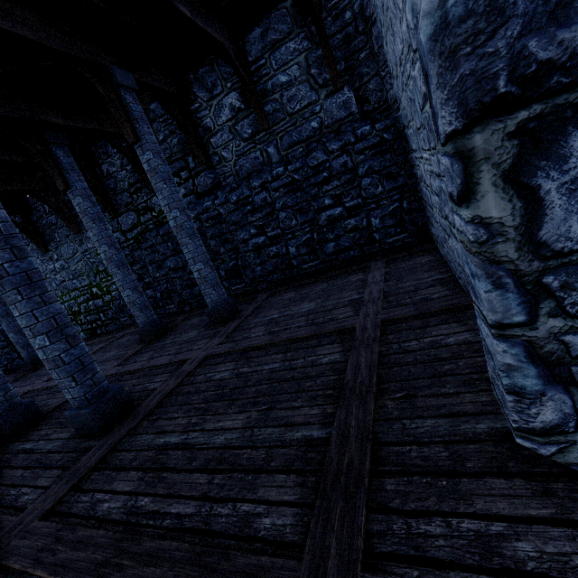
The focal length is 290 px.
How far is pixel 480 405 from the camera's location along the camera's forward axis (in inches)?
80.2

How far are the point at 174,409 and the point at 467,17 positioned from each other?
414 cm

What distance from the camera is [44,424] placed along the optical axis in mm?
4816

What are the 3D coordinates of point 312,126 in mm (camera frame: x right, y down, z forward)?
(579, -3924, 6996)

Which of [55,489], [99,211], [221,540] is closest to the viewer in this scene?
[221,540]

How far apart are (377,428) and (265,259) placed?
249 inches

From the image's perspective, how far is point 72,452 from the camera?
11.9ft

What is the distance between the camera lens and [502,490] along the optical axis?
150 centimetres

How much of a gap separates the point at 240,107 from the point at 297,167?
2.16 m

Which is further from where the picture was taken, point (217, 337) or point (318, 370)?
point (217, 337)

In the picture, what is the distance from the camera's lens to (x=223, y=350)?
487 centimetres

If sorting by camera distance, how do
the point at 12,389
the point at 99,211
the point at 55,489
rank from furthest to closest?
the point at 99,211 → the point at 12,389 → the point at 55,489

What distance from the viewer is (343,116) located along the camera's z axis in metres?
6.71

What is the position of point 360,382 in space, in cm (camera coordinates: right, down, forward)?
(68, 88, 272)

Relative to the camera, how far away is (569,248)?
1028mm

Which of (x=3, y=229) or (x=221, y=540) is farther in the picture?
(x=3, y=229)

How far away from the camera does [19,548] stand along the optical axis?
92.4 inches

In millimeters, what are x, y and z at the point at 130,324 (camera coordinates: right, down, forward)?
(-6427, 1447, 11719)

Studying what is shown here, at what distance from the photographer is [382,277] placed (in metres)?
5.37

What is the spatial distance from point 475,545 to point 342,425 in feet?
3.46

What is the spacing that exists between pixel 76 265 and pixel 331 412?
12.8 meters

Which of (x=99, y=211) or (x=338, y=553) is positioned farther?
(x=99, y=211)

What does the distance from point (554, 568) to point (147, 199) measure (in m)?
10.7
